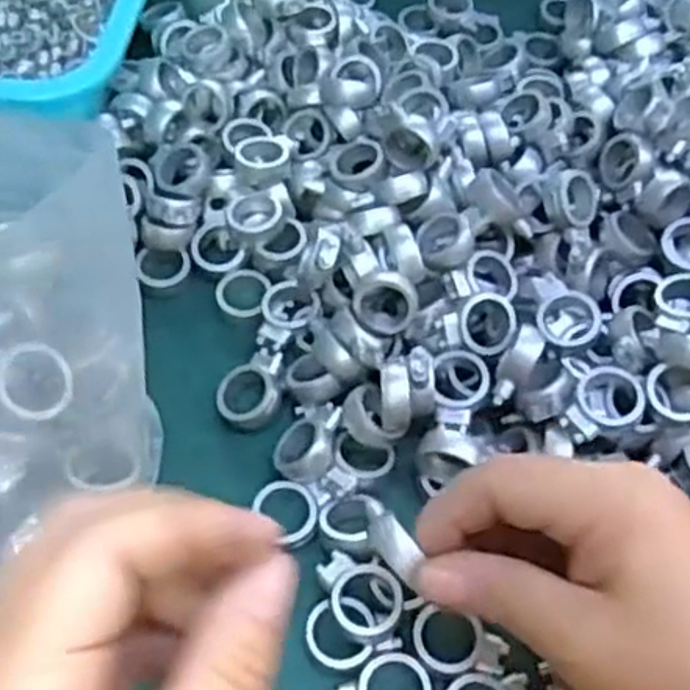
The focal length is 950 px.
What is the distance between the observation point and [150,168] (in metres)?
0.44

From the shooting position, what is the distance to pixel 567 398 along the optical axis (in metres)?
0.36

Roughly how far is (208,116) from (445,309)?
0.17 m

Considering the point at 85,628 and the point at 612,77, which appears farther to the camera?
the point at 612,77

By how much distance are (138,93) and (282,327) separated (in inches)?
5.72

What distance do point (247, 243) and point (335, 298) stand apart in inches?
1.96

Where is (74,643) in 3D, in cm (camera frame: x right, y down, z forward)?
(-5.2, 5.7, 18.4)

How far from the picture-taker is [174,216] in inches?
16.76

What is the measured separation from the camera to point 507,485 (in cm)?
28.0

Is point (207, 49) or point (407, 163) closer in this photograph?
point (407, 163)

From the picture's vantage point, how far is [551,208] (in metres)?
0.41

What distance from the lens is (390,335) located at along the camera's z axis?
39.1 centimetres

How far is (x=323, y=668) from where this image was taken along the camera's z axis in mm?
337

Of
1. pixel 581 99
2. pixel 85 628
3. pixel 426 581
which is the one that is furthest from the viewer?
pixel 581 99

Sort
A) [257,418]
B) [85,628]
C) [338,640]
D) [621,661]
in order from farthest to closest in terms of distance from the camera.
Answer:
[257,418] > [338,640] > [621,661] > [85,628]

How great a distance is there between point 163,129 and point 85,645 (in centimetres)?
31.2

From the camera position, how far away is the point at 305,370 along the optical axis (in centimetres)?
39.6

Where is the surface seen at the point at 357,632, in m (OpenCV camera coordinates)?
(0.004, 0.100, 0.334)

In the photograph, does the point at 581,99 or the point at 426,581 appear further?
the point at 581,99

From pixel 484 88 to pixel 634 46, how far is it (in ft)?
0.28

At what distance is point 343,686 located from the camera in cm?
33.4

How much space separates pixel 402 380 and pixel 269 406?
59 mm

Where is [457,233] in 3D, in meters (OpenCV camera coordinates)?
(0.048, -0.047, 0.400)
